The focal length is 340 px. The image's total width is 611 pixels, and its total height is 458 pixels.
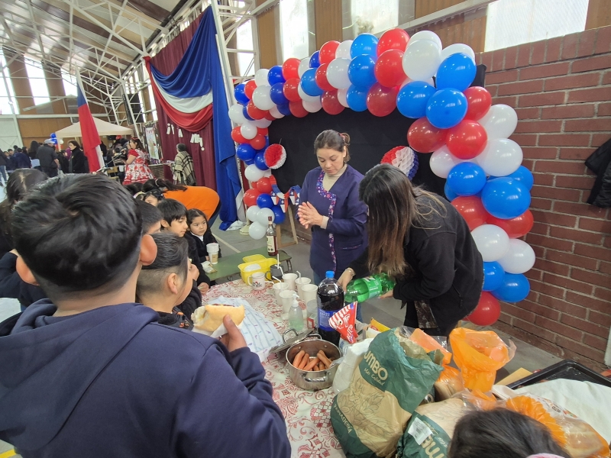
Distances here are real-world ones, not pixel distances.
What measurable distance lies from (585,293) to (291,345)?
2069 mm

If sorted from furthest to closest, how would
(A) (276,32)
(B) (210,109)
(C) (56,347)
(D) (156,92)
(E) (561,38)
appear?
(D) (156,92) → (B) (210,109) → (A) (276,32) → (E) (561,38) → (C) (56,347)

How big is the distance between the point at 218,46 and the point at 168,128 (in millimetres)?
4222

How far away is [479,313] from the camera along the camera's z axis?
7.67ft

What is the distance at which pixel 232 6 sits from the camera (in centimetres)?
543

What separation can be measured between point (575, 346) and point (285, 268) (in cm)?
215

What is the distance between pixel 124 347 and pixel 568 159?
262 centimetres

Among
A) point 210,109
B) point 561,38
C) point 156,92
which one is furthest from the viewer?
point 156,92

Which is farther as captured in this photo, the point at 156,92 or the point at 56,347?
the point at 156,92

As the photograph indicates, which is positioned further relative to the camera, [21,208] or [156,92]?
[156,92]

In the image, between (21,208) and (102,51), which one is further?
(102,51)

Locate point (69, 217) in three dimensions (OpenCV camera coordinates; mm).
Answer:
(-375, -19, 537)

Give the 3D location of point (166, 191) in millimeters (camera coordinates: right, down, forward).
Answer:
(-1463, -399, 3574)

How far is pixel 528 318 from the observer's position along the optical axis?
256 cm

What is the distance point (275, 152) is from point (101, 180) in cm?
385

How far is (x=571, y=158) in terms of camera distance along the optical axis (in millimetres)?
2137

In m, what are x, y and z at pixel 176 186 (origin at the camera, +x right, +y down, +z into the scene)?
(-1.41, -0.46, 3.70)

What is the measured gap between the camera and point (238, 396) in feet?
1.96

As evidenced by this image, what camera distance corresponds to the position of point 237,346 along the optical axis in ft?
2.76

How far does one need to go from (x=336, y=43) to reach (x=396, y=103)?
32.5 inches

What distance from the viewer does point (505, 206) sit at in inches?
80.2

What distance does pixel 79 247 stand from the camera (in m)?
0.53

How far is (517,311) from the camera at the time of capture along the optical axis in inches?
103
